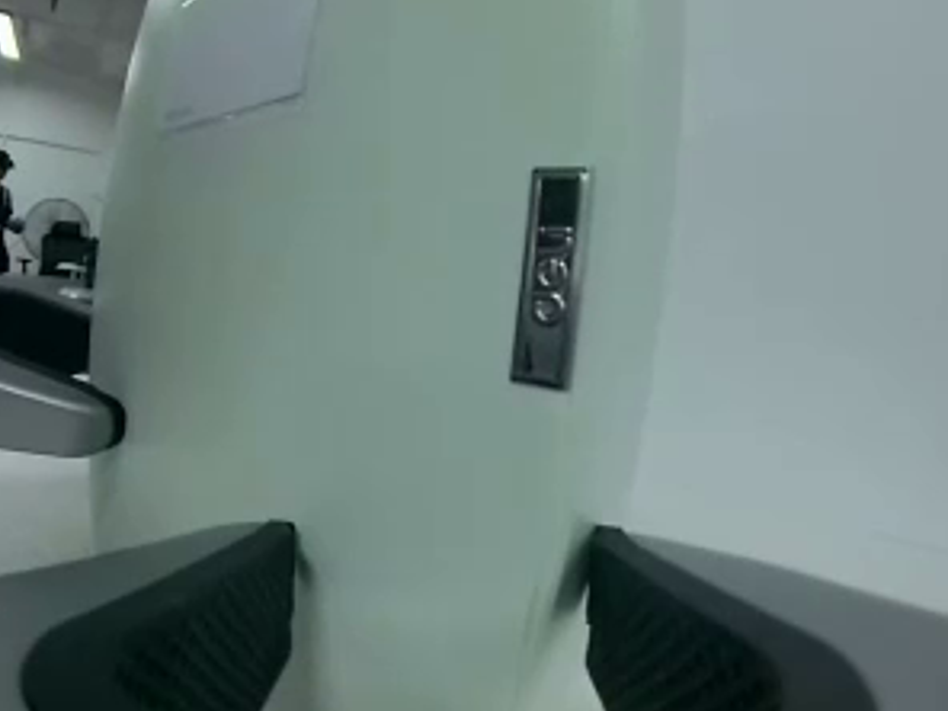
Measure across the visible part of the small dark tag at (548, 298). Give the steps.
Physical size ~ 3.6 cm
Edge pixels: (539, 384), (563, 168)
Size in the image = sqrt((563 - 539)**2 + (384 - 168)**2) = 217 px
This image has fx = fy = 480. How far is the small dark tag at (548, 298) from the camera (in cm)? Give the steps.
Distance from the camera = focal length * physical size / size in the image = 480 * 3.6 / 217 = 8.0 cm
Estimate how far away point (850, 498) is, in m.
0.32
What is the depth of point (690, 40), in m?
0.46
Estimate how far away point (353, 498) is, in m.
0.10
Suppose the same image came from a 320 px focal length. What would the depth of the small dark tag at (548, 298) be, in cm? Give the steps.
Distance from the camera = focal length * physical size / size in the image = 320 * 3.6 / 217 = 5.3 cm
